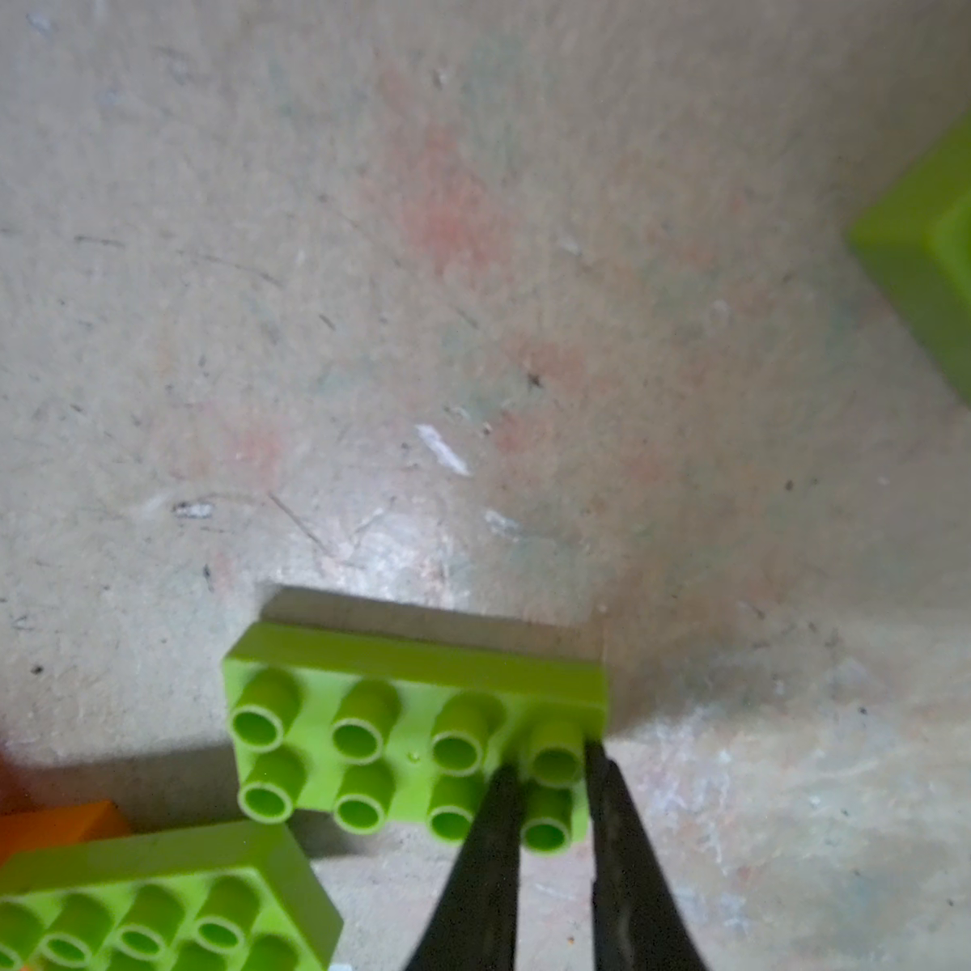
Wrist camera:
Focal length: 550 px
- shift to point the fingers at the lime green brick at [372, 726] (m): 0.028 left; 0.018 up
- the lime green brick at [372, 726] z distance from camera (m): 0.086
